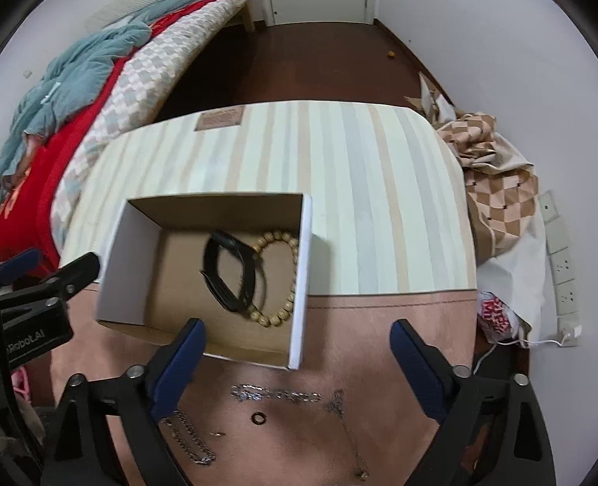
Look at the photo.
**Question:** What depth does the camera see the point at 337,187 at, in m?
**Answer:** 0.255 m

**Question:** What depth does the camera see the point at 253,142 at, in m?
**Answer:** 0.288 m

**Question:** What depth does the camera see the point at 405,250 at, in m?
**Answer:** 0.225 m

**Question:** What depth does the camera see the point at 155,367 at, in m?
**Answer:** 0.066 m

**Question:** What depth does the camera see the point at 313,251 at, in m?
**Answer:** 0.232 m

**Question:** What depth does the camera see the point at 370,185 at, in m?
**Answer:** 0.253 m

